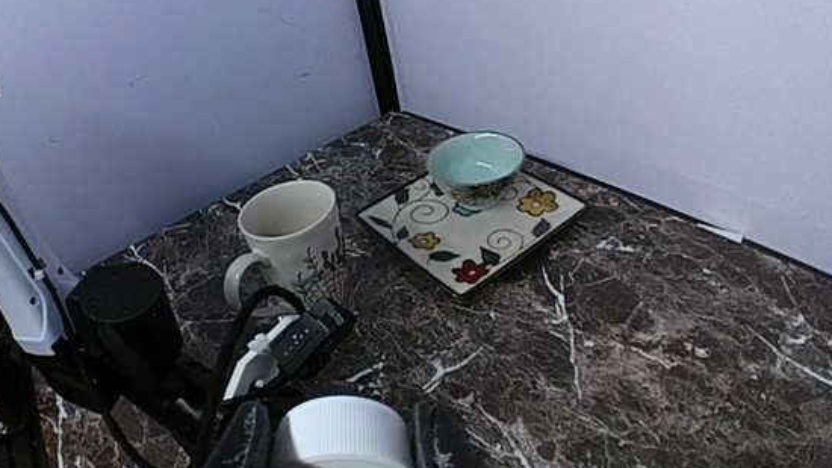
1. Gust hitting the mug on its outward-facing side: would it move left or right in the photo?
right
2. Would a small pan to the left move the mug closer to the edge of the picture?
no
